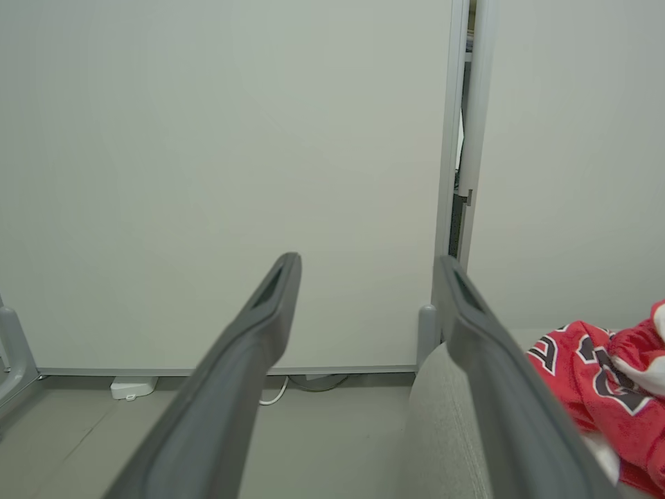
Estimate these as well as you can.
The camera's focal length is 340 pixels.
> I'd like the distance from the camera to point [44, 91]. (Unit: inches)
25.6 inches
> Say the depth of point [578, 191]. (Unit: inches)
24.9 inches
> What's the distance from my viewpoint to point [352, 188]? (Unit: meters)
0.669 meters
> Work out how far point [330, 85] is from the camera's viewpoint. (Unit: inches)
24.1 inches
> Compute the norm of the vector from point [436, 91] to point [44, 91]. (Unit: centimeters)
71.5 centimeters
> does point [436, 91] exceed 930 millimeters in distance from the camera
no
